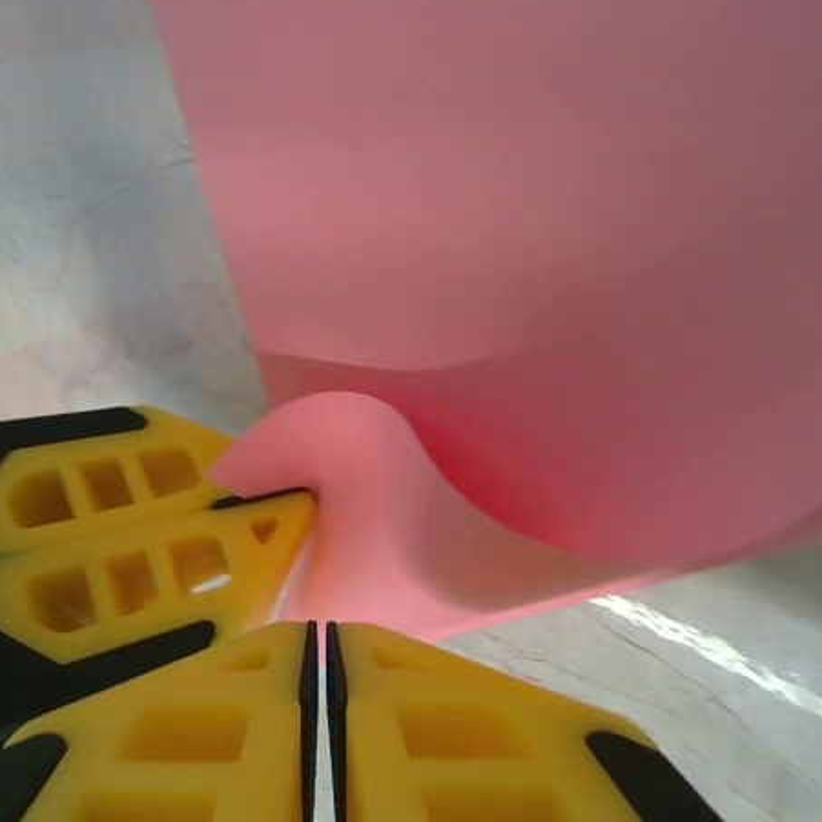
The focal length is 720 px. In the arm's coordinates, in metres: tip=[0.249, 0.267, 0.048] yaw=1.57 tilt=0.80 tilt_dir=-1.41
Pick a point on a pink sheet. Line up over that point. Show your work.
Pink sheet: pixel (560, 201)
Where the gripper would land: (488, 515)
Gap right in the image ≈ 0.003 m
Gap up in the image ≈ 0.052 m
Image right, in the arm's axes = (cos(yaw), sin(yaw)) = (cos(1.57), sin(1.57)) = (0.001, 1.000)
Image up, in the arm's axes = (-sin(yaw), cos(yaw)) = (-1.000, 0.001)
Move = gap right · image right + gap up · image up = 0.003 · (0.001, 1.000) + 0.052 · (-1.000, 0.001) = (-0.052, 0.003) m
Target = tip + move = (0.249, 0.267) + (-0.052, 0.003) = (0.197, 0.270) m
Distance to move = √((-0.052)² + 0.003²) = 0.052 m
Lined up to begin with (within 0.02 m)? 0.052 ≥ 0.02, so no
